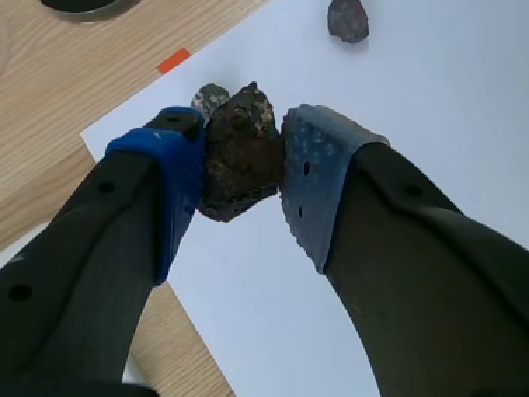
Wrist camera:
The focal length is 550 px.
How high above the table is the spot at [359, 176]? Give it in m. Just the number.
0.161
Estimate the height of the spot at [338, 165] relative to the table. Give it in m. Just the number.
0.157
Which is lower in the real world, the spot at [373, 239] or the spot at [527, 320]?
spot at [373, 239]
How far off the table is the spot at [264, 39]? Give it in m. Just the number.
0.000
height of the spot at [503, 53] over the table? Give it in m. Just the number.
0.000
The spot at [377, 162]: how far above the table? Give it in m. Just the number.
0.160
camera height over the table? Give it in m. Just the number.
0.270
